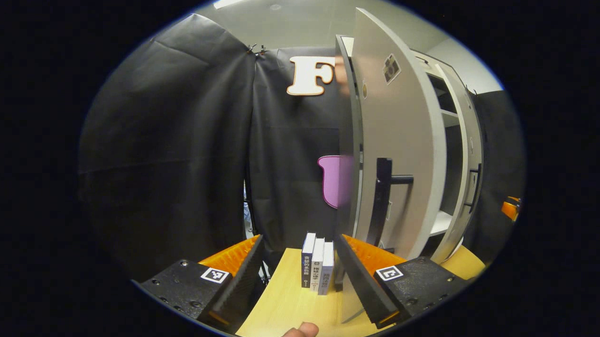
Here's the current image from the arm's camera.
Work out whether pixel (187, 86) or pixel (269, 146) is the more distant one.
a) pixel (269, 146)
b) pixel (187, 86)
a
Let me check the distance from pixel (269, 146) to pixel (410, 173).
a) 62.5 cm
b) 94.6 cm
a
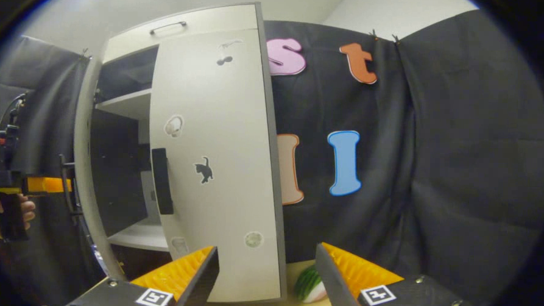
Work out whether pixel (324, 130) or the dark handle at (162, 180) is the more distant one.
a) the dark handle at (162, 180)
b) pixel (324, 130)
b
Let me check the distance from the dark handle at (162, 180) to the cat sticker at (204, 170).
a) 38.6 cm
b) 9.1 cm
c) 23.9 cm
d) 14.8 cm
b
